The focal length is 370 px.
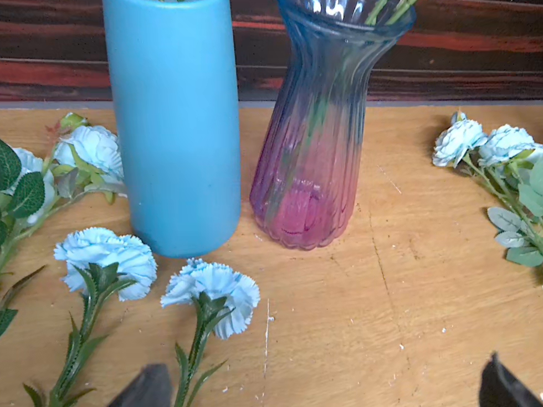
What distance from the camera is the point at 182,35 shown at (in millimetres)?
214

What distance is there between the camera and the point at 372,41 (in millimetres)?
219

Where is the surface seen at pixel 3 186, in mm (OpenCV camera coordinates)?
(-195, -13, 302)

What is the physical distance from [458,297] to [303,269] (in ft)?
0.503

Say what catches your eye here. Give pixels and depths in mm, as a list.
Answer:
- blue vase (173, 109): 244 mm
- purple vase (306, 154): 295 mm

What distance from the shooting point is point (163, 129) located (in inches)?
10.03

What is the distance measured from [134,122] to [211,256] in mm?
142

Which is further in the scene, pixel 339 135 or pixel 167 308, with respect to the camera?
pixel 167 308

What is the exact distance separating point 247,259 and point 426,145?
297 mm

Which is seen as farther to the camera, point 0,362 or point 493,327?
point 493,327

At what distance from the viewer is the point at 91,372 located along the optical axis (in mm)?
291

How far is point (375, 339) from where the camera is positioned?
321 millimetres

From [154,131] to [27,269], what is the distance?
171 millimetres

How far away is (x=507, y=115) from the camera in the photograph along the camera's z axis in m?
0.569

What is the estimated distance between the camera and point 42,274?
33.3 centimetres

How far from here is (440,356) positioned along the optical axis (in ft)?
1.037

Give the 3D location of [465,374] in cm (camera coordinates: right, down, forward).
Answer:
(16.5, 13.4, 30.9)
